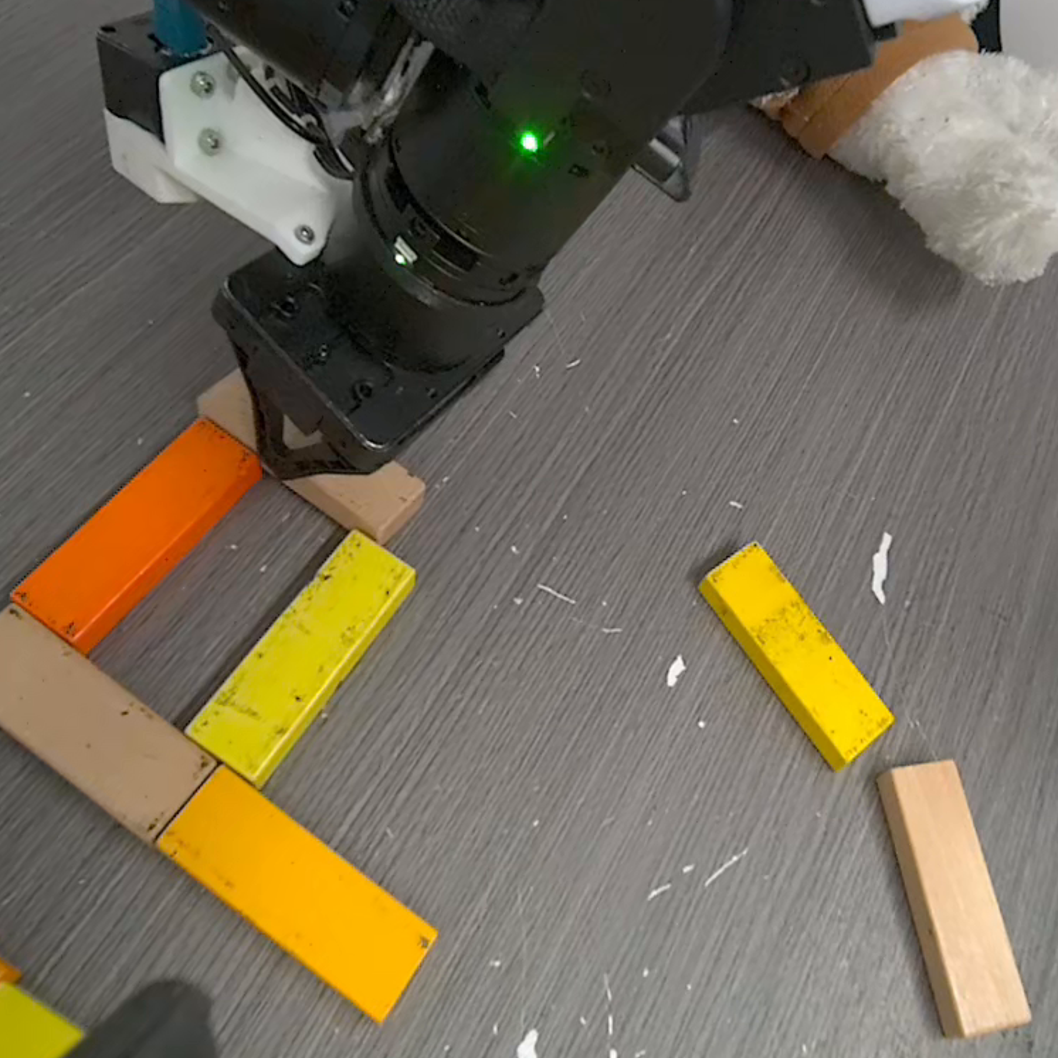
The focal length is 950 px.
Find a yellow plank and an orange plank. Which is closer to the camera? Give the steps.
Yellow plank: at (299, 658), depth: about 34.1 cm
Orange plank: at (292, 892), depth: about 30.7 cm
Comparison: 30.7 < 34.1
Answer: orange plank
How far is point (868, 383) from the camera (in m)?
0.486
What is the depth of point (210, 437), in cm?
37.4
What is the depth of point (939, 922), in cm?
35.2
